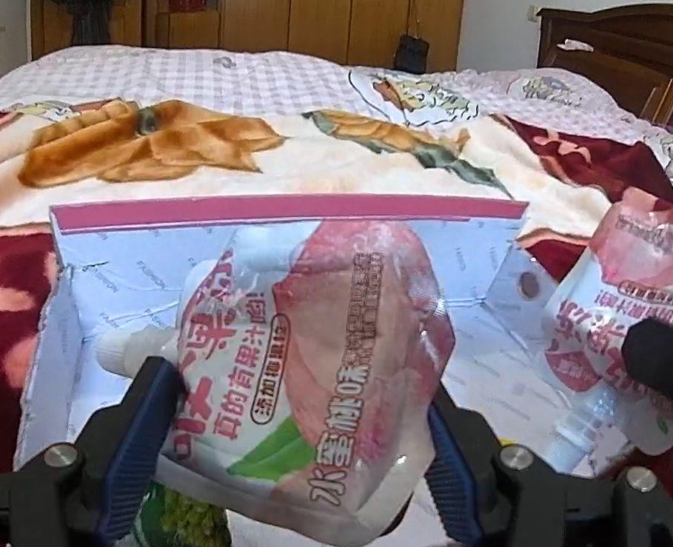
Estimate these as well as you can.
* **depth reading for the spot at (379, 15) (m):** 2.58
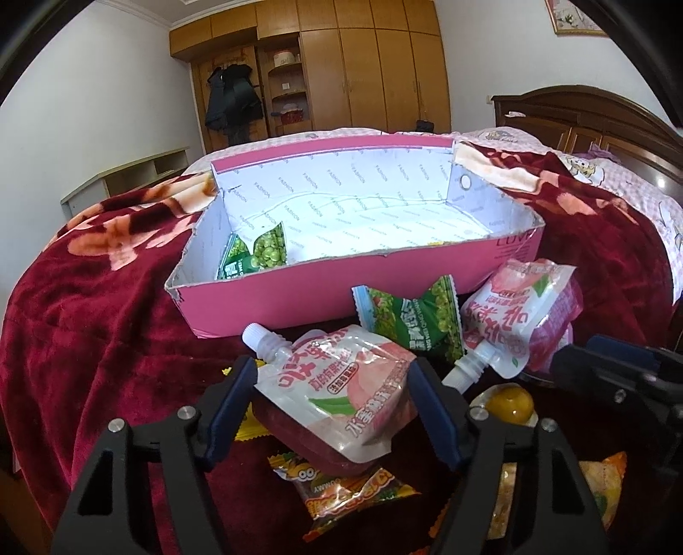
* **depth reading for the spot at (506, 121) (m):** 1.40
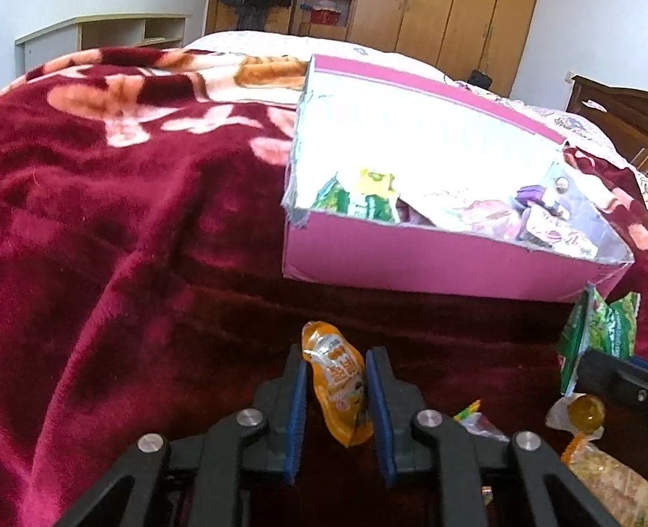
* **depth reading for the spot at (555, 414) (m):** 0.14
